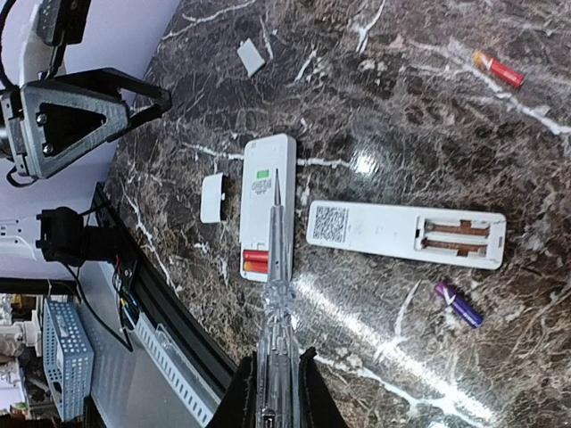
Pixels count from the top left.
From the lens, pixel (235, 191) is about 33.0 centimeters away.
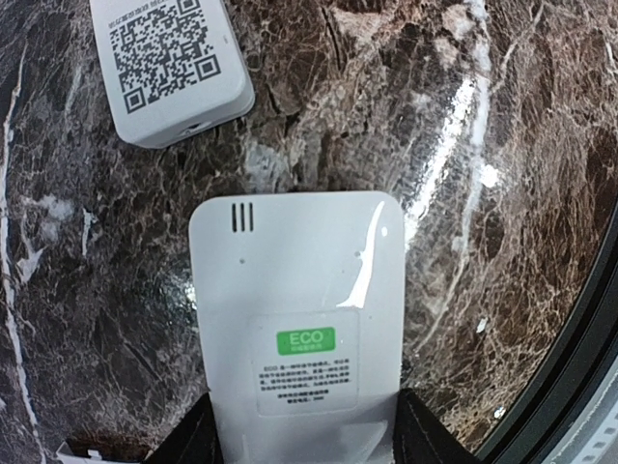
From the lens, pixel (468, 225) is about 9.6 centimeters away.
